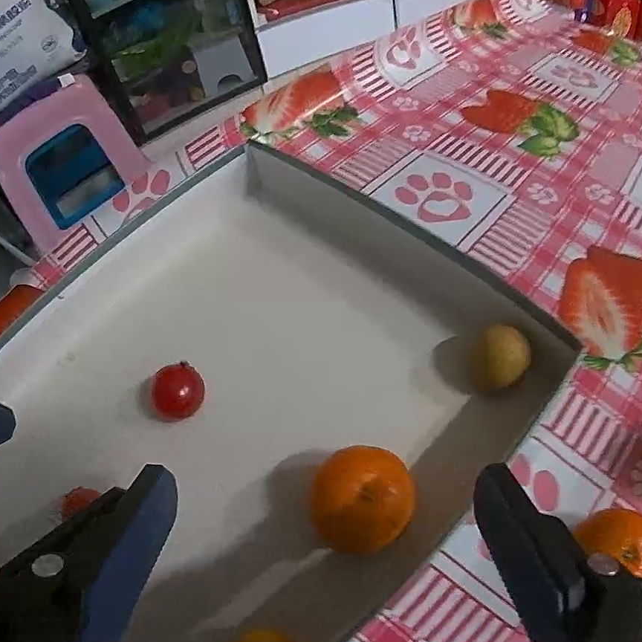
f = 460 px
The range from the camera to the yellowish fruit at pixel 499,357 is 0.17 m.
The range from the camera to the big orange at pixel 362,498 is 0.14 m.
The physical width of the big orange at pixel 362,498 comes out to 0.04 m.
